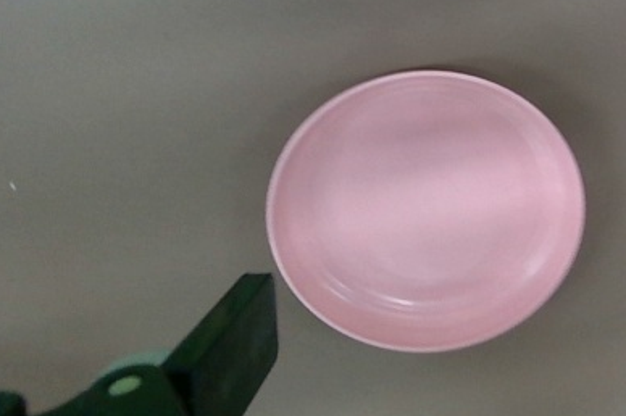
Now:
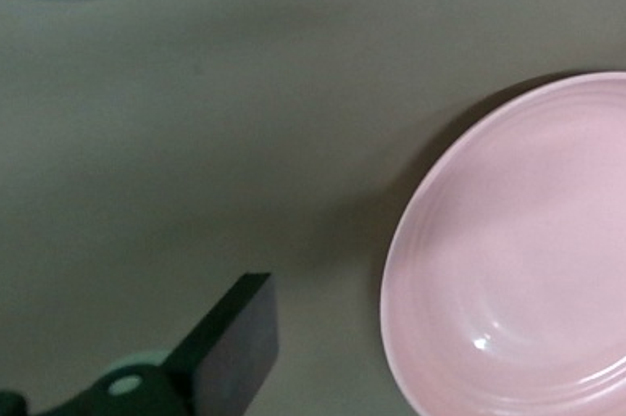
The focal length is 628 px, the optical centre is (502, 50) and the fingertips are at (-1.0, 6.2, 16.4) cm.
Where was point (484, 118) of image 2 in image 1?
[336, 97]
